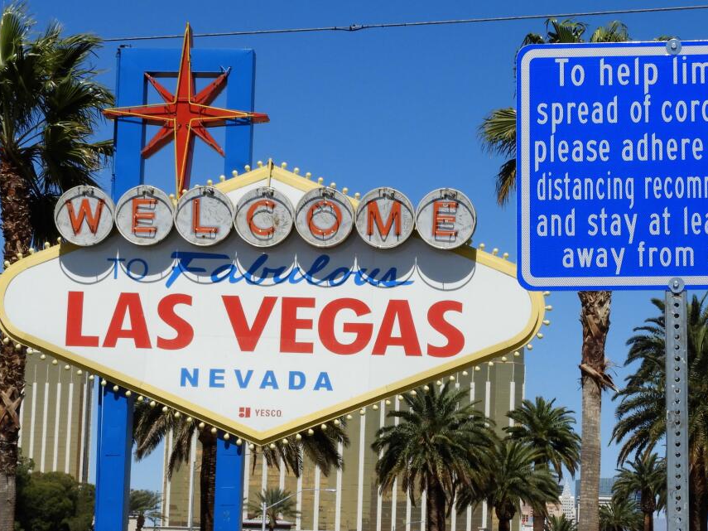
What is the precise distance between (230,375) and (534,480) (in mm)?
44351

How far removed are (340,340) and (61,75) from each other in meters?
8.95

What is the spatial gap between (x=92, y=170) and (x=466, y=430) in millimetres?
30746

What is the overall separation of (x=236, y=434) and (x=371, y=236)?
3.32 m

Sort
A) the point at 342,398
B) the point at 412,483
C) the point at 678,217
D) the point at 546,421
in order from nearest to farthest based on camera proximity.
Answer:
the point at 678,217, the point at 342,398, the point at 412,483, the point at 546,421

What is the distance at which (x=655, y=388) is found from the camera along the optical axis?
43.7m

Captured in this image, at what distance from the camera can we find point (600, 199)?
8.57 metres

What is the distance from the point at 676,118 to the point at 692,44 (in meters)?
0.58

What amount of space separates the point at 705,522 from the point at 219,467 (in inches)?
1359

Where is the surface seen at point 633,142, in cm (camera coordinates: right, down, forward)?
(200, -88, 863)

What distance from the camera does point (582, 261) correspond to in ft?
27.9

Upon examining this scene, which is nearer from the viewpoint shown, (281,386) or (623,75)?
(623,75)

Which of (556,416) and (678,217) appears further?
(556,416)

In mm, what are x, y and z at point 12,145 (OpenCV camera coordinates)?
(-6148, -2165, 22116)

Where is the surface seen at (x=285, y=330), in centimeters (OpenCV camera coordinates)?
(-96, 91, 1700)

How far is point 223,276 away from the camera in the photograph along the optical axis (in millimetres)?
17262

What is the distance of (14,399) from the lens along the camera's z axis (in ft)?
71.8

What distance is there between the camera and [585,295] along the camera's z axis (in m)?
26.9

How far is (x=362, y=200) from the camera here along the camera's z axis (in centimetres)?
1696

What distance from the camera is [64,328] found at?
17.3 meters

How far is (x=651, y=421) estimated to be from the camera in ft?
144

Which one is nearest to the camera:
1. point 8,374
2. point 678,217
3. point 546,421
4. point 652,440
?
point 678,217

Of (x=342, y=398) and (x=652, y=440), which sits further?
(x=652, y=440)
